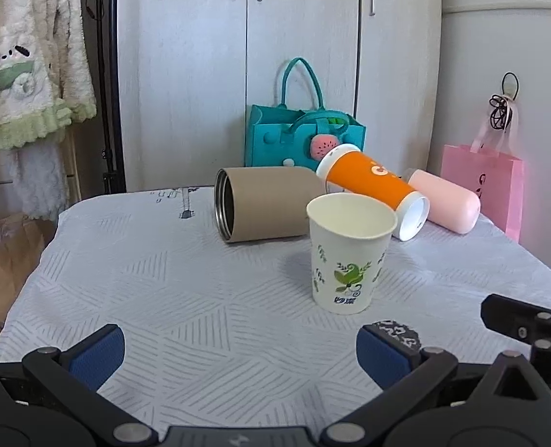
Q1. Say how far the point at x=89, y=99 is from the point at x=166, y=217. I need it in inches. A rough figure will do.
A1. 23

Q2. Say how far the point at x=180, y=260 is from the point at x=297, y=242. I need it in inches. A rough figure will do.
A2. 5

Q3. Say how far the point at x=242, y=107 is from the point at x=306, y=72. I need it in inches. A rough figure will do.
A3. 8

